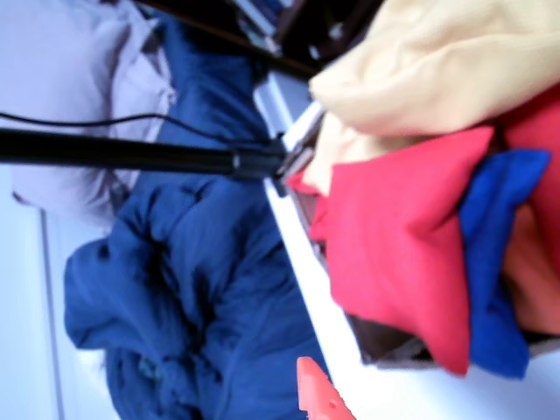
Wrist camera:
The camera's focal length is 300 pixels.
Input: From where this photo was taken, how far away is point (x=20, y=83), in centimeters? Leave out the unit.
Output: 54.1
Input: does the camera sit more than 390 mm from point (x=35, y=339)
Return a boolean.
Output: true
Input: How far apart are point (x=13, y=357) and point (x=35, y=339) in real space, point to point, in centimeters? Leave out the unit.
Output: 6.0
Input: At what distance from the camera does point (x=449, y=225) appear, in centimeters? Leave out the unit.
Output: 9.8
